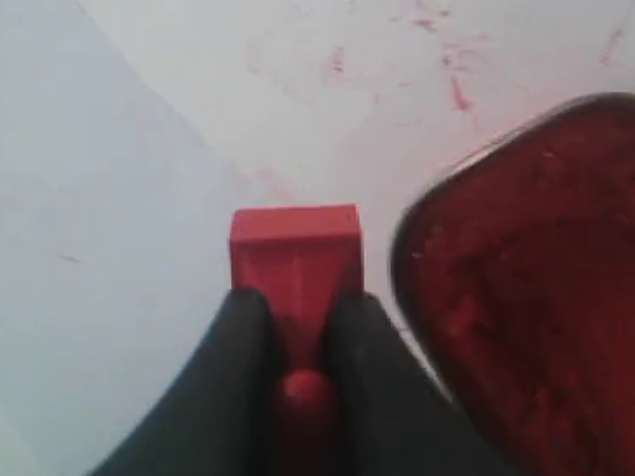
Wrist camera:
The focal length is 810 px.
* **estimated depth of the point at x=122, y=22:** 229 mm
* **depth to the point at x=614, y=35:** 200 mm
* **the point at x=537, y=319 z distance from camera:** 199 mm
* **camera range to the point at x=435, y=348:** 197 mm
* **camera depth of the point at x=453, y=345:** 197 mm
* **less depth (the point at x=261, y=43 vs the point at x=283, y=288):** the point at x=283, y=288
